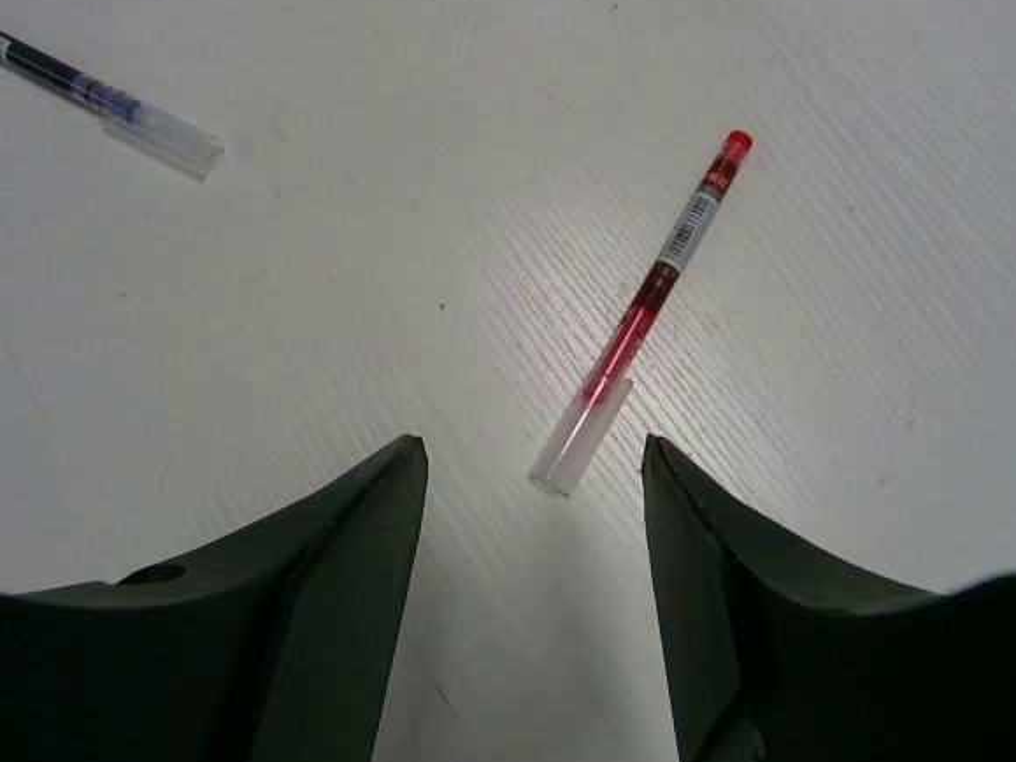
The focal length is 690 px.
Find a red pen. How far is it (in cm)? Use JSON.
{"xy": [658, 288], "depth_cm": 23.0}
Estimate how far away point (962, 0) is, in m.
0.264
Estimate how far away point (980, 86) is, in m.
0.257
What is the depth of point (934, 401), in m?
0.233
